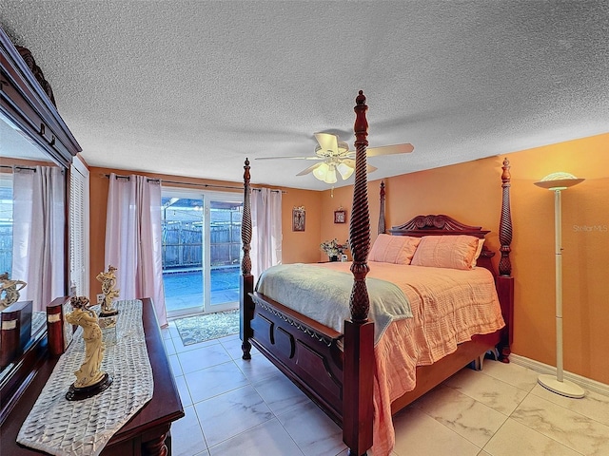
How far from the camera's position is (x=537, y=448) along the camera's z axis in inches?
63.8

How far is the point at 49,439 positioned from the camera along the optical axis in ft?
2.20

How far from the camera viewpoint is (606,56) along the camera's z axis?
1.19 m

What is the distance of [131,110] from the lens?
5.73 ft

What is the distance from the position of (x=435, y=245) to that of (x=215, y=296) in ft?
11.5

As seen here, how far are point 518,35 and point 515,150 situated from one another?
2.00m

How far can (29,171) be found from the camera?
1.14 meters

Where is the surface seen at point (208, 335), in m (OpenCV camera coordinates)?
(-1.25, 1.41, 3.35)

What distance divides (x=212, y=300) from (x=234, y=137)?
3037 millimetres

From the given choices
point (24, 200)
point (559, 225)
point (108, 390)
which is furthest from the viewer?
point (559, 225)

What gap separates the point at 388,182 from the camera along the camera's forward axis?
3.97 metres

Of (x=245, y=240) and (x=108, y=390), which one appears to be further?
(x=245, y=240)

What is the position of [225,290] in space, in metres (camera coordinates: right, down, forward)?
(-1.42, 1.11, 4.56)

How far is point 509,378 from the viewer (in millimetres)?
2381

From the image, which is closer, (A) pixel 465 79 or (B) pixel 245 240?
(A) pixel 465 79

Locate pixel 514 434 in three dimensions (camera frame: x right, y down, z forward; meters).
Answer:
(1.42, 1.40, 1.73)

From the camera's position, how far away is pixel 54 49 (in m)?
1.15

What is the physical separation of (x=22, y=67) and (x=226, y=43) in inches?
27.9

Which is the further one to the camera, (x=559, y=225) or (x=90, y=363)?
(x=559, y=225)

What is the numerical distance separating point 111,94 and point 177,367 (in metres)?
2.47

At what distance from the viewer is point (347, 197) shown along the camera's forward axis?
4805mm

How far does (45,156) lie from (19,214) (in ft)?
1.20

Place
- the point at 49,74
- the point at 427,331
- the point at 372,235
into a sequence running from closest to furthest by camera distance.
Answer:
the point at 49,74 < the point at 427,331 < the point at 372,235
